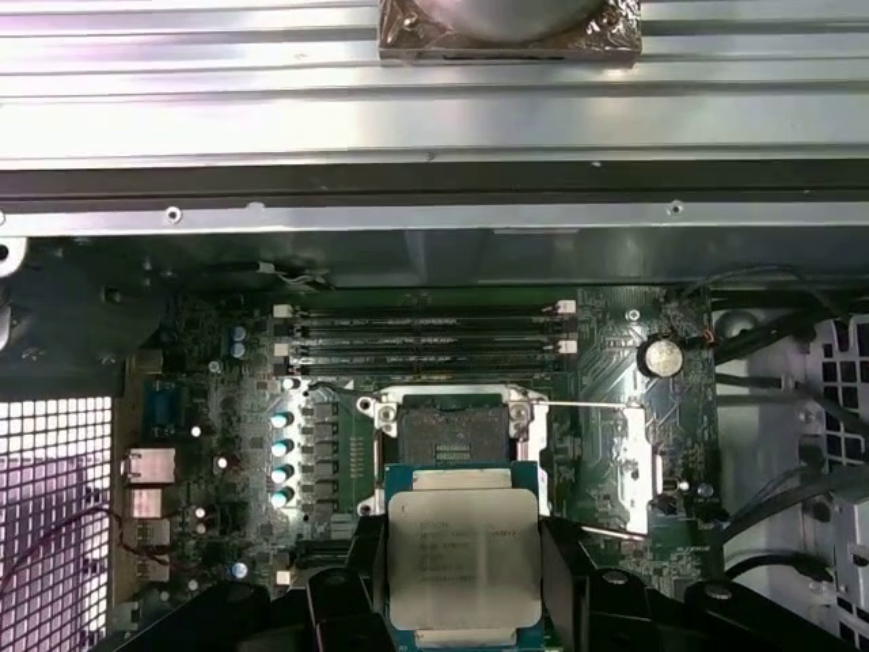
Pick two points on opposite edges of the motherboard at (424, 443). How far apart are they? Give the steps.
True span ≈ 30.3 cm
Edges: (135, 446), (716, 440)
Apparent span = √((716 − 135)² + (446 − 440)²) = 581 px
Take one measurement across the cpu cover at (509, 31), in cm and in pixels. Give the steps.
True span ≈ 15.6 cm
Edges: (379, 31), (638, 31)
Apparent span = 638 − 379 = 259 px
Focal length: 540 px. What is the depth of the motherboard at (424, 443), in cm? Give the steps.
Distance from the camera = focal length × true span / apparent span = 540 × 30.3 / 581 = 28.2 cm
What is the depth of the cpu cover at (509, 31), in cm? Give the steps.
Distance from the camera = focal length × true span / apparent span = 540 × 15.6 / 259 = 32.5 cm
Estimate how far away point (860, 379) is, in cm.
27.0
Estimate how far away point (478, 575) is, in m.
0.151
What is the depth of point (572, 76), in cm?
33.0
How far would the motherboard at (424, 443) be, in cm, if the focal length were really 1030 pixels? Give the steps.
Distance from the camera = focal length × true span / apparent span = 1030 × 30.3 / 581 = 53.7 cm
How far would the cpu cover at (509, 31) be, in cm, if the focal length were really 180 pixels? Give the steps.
Distance from the camera = focal length × true span / apparent span = 180 × 15.6 / 259 = 10.8 cm
